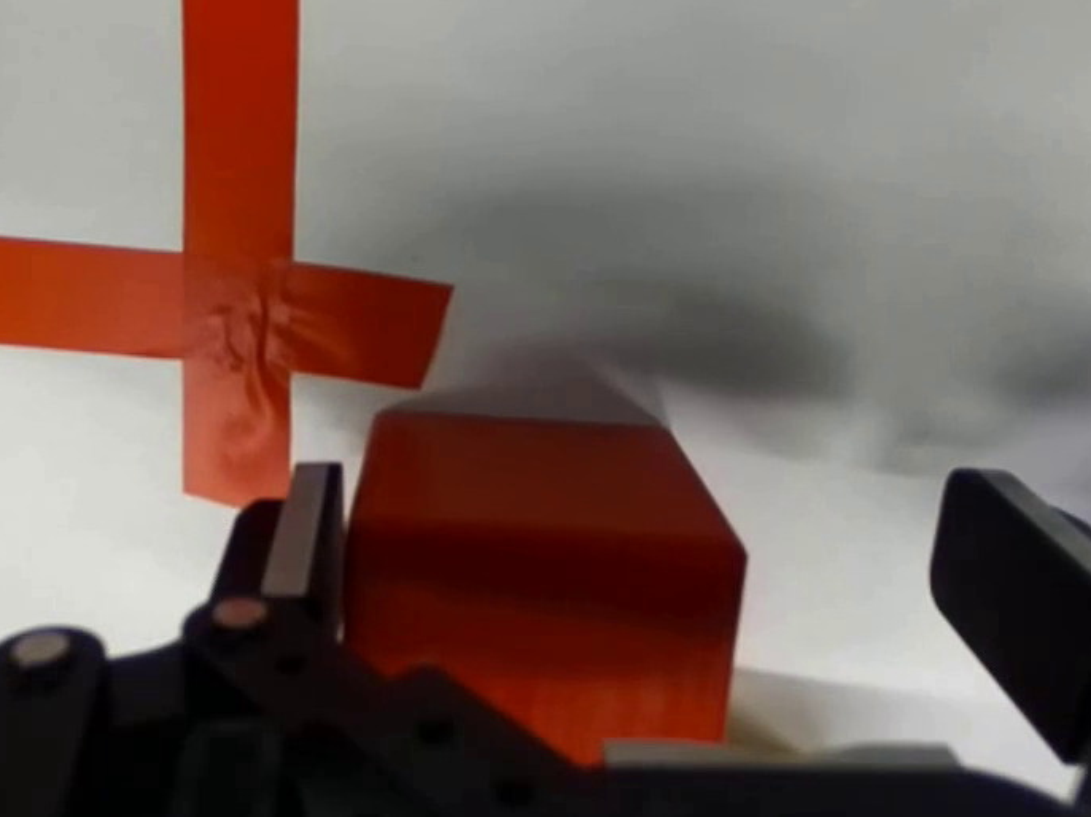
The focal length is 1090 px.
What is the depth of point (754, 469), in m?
0.182
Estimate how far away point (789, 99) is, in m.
0.167
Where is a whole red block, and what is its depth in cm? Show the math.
Location: (544, 569)
Edge pixels: (347, 541), (743, 590)
Size in the image = sqrt((743 - 347)**2 + (590 - 541)**2) = 399 px
True size ~ 5.0 cm
Distance from the camera = focal length * true size / size in the image = 1090 * 5.0 / 399 = 13.7 cm
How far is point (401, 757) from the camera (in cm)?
8.8
